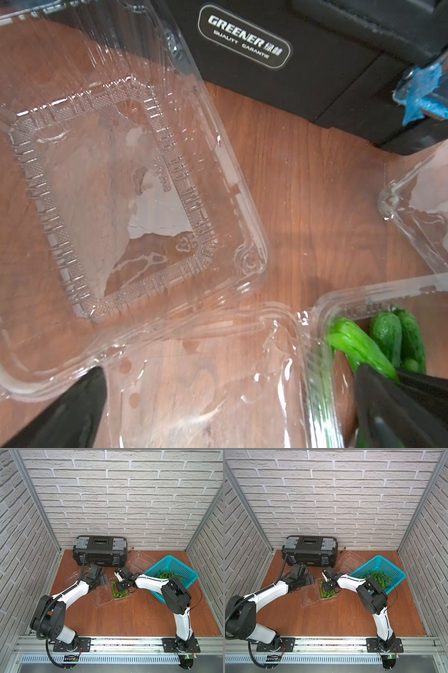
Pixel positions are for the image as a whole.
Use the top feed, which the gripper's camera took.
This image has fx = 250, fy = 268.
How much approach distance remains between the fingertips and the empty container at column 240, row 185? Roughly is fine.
Only counting the approach direction, the empty container at column 240, row 185 is forward of the fingertip plane by 0.13 m.
